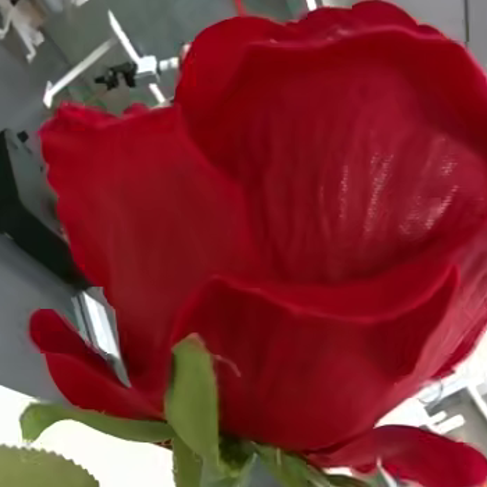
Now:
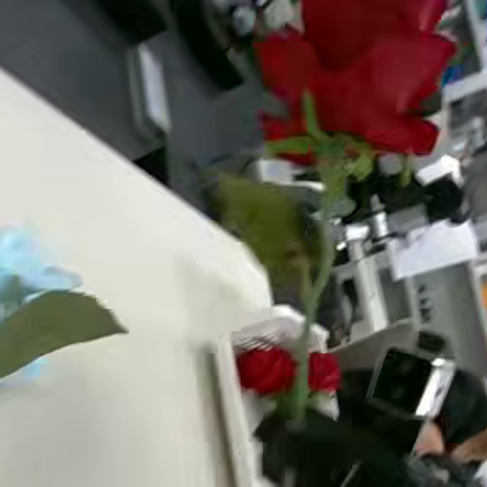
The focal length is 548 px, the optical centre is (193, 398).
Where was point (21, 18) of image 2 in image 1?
out of view
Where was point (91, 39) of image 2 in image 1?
[37, 296]
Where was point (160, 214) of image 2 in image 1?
[84, 446]
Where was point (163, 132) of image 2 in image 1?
[112, 361]
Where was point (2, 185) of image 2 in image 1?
out of view
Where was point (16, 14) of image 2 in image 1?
out of view
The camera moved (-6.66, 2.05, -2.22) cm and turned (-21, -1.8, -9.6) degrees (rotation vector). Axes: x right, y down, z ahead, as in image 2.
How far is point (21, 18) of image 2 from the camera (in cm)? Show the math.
Same point in image 1: out of view, so can't triangulate
Estimated depth: about 186.6 cm
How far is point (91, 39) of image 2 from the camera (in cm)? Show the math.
Same point in image 1: (37, 296)
Lens distortion: too large to triangulate
Estimated depth: about 225.2 cm
